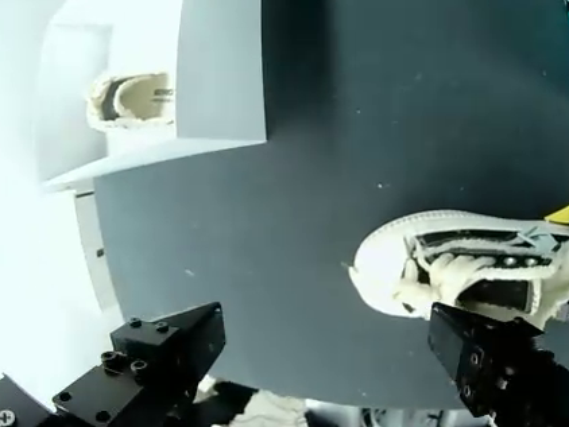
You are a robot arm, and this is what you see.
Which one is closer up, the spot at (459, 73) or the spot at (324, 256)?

The spot at (459, 73).

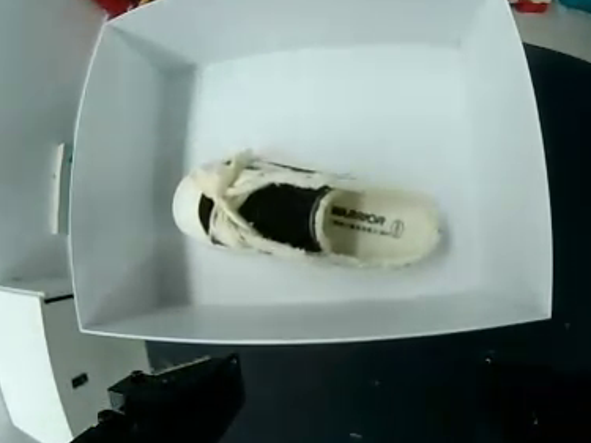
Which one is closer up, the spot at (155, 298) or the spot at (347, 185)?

The spot at (347, 185).

